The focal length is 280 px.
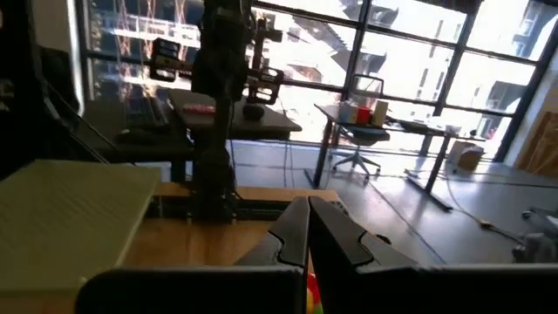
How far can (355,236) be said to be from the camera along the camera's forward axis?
0.233 feet

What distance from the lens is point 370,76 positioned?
364.4 centimetres

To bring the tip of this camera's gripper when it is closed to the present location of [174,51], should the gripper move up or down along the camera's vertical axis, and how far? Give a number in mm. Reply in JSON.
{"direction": "up", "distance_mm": 163}

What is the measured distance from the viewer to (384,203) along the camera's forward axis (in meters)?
2.835

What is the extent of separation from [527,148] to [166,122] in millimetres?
5460

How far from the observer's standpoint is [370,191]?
3050mm

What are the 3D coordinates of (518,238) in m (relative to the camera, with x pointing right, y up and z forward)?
(2.137, -0.745, 2.549)

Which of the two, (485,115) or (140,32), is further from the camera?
(485,115)

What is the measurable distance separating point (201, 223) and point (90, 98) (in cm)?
341.0

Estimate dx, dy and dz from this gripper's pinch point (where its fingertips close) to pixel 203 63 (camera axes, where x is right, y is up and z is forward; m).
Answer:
(-0.115, 0.140, 0.254)

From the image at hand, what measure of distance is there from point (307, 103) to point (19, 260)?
3.589 m

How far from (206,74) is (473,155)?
4.483m

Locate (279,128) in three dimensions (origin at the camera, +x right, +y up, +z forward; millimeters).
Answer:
(-19, 110, 1092)

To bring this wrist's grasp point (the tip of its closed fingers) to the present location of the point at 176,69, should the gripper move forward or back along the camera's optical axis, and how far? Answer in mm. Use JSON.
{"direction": "forward", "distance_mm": 276}

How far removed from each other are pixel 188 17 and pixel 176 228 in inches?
123.72

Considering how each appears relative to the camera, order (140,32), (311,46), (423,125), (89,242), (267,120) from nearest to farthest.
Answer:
(89,242)
(267,120)
(423,125)
(140,32)
(311,46)

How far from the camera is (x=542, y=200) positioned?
3.530m

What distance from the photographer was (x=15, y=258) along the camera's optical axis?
319mm

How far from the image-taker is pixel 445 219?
2717mm

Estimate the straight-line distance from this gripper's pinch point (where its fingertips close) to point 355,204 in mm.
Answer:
2734

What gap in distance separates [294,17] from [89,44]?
2.335 metres

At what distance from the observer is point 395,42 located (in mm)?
3698

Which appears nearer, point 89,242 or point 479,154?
point 89,242

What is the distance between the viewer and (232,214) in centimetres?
71.0

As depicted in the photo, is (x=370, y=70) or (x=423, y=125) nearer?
(x=423, y=125)

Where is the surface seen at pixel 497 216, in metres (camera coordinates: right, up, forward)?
(2.204, -0.618, 2.888)

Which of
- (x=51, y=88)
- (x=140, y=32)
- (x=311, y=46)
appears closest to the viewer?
(x=51, y=88)
